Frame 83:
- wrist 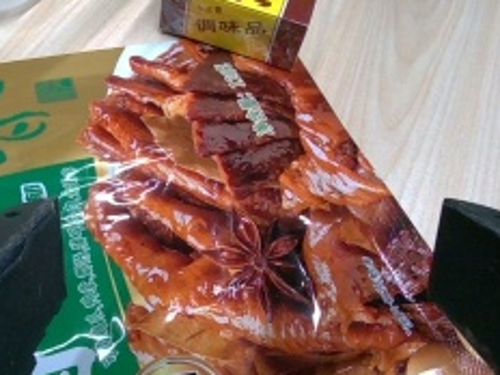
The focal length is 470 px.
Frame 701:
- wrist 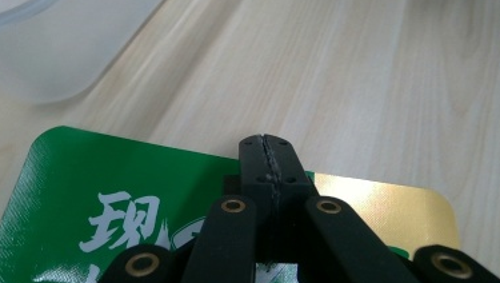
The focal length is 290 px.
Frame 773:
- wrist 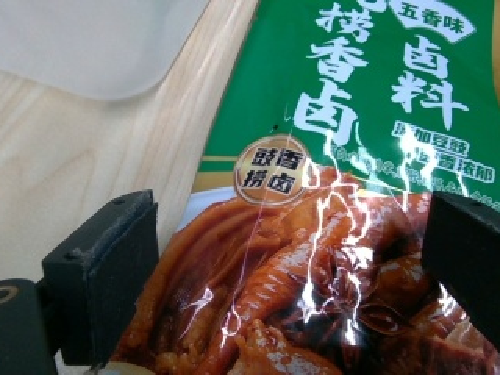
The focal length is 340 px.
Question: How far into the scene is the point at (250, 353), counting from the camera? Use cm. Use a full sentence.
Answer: From where the picture was taken, the point at (250, 353) is about 8.9 centimetres away.

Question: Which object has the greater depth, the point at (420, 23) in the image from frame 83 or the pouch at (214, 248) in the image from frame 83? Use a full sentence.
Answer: Between the point at (420, 23) in the image from frame 83 and the pouch at (214, 248) in the image from frame 83, the greater distance from the camera belongs to the point at (420, 23) in the image from frame 83.

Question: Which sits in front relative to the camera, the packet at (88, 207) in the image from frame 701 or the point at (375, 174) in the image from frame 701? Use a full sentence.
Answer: Checking the packet at (88, 207) in the image from frame 701 against the point at (375, 174) in the image from frame 701, the one with less depth is the packet at (88, 207) in the image from frame 701.

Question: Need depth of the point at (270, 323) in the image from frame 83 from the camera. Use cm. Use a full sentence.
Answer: The photo places the point at (270, 323) in the image from frame 83 at a depth of 12.8 centimetres.

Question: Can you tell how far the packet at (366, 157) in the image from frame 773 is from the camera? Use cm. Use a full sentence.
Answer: The distance between the lens and the packet at (366, 157) in the image from frame 773 is 11.4 centimetres.

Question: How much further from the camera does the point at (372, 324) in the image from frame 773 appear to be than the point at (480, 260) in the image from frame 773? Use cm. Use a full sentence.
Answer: Taking the point at (480, 260) in the image from frame 773 as the reference, the point at (372, 324) in the image from frame 773 is farther away by 2.2 centimetres.

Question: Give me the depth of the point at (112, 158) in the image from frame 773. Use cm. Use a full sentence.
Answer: The distance between the lens and the point at (112, 158) in the image from frame 773 is 11.8 centimetres.

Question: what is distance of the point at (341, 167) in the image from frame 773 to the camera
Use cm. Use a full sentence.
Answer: Looking through the camera, the point at (341, 167) in the image from frame 773 is about 11.2 centimetres away.

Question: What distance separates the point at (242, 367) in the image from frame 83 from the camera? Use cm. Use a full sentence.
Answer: The camera sees the point at (242, 367) in the image from frame 83 at a depth of 12.1 centimetres.

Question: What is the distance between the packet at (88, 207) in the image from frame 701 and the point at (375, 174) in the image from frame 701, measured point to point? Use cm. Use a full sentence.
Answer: The 3D distance between the packet at (88, 207) in the image from frame 701 and the point at (375, 174) in the image from frame 701 comes to 11.2 centimetres.

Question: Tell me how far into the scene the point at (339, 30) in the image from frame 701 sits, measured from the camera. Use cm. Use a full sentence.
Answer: The camera is separated from the point at (339, 30) in the image from frame 701 by 15.0 centimetres.

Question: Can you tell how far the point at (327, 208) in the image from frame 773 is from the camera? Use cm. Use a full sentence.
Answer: Along the camera's viewing axis, the point at (327, 208) in the image from frame 773 is 10.4 centimetres out.

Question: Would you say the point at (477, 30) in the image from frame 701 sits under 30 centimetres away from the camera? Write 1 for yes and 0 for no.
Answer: 1

